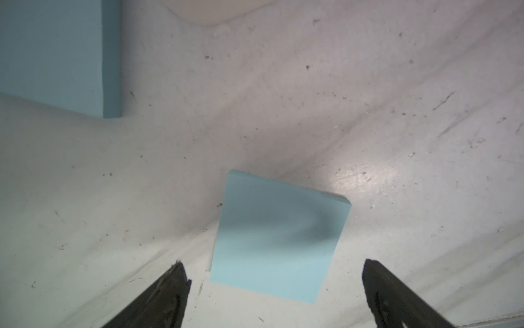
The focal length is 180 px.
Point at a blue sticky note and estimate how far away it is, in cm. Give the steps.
Pixel: (281, 224)
Edges: (219, 224), (333, 252)
Size in pixels = √((333 - 219)² + (252 - 224)²) = 117 px
Physical size ≈ 7.7 cm
Depth = focal length · physical size / size in pixels = 180 · 7.7 / 117 = 11.8 cm
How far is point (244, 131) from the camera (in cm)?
10.0
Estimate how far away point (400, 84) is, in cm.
9.4
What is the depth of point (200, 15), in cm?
8.5
